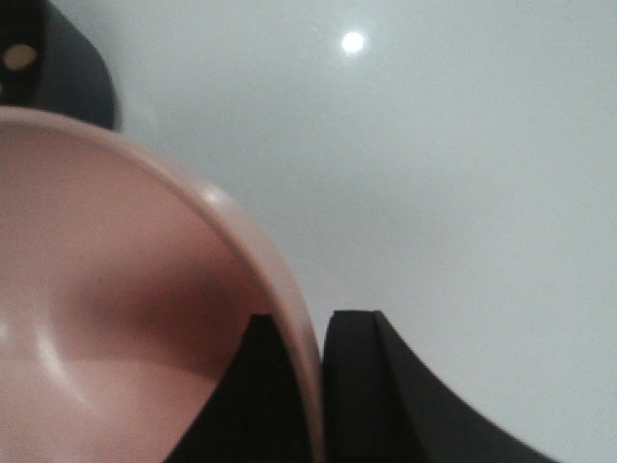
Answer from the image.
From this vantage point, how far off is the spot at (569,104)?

The spot at (569,104) sits 29.6 centimeters from the camera.

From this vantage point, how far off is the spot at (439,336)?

The spot at (439,336) sits 27.9 centimeters from the camera.

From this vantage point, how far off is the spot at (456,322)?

The spot at (456,322) sits 28.0 centimeters from the camera.

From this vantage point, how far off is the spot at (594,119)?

The spot at (594,119) sits 29.2 centimeters from the camera.

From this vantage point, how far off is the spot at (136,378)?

The spot at (136,378) sits 15.3 centimeters from the camera.

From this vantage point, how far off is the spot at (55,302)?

The spot at (55,302) sits 15.1 centimeters from the camera.

